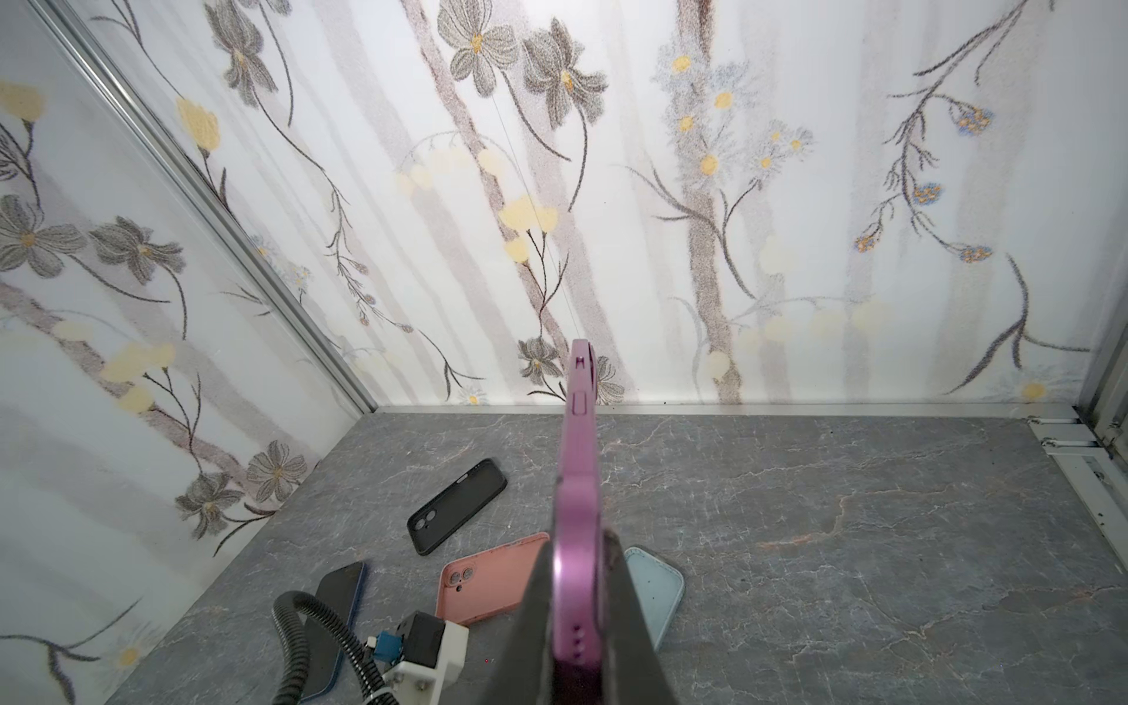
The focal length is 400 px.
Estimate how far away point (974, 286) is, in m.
0.429
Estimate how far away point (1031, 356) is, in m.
0.446
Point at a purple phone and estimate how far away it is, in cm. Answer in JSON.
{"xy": [577, 527], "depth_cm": 7.5}
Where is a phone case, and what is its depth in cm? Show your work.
Position in the image: (483, 581)
Opposite edges: (484, 551), (504, 612)
Span in the image = √((504 − 484)² + (612 − 551)²) = 64 px
Actual span ≈ 7.7 cm
Distance from the camera = focal length × actual span / span in the image = 400 × 7.7 / 64 = 48.1 cm
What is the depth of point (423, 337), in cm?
77.1
